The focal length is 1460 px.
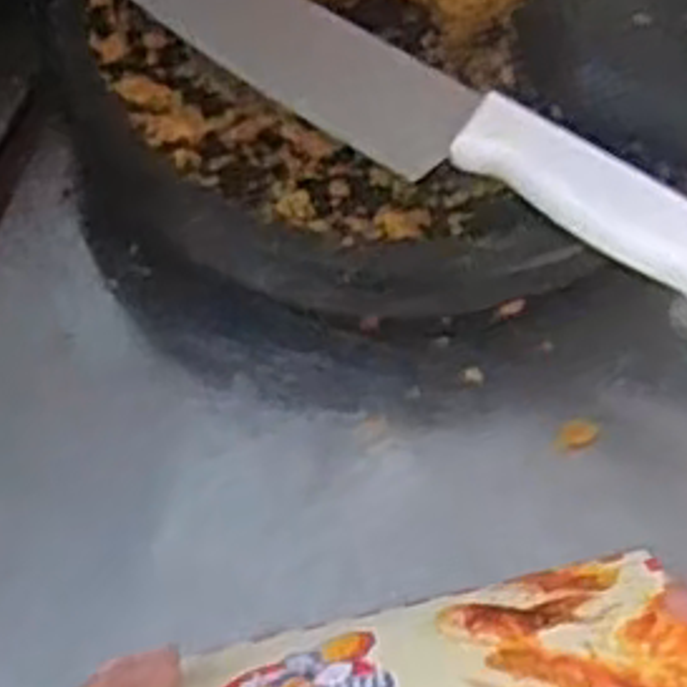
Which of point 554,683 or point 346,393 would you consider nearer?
point 554,683

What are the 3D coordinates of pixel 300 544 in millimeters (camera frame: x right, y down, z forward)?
(-16, 74, 538)

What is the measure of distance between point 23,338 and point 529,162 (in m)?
0.209

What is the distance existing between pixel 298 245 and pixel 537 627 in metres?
0.175

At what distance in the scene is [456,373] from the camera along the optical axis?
575mm

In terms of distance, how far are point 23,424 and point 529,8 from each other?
0.817 ft

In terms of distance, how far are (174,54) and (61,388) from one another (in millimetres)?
143

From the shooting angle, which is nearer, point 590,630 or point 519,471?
point 590,630

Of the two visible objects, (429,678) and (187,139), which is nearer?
(429,678)

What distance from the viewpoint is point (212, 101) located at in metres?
0.589

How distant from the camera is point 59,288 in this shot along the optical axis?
23.11 inches

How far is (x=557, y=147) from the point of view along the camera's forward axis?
532mm

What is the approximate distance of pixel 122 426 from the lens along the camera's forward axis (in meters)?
0.563

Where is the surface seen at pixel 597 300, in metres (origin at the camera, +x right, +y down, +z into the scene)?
(0.104, -0.018, 0.599)

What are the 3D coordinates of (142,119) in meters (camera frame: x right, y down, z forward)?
(-0.077, -0.086, 0.566)

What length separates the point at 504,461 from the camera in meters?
0.558

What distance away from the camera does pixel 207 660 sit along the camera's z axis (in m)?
0.439

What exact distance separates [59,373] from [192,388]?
52mm

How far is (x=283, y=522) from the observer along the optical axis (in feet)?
1.782

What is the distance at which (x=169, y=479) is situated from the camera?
1.813ft

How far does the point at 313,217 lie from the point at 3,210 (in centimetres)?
14.1
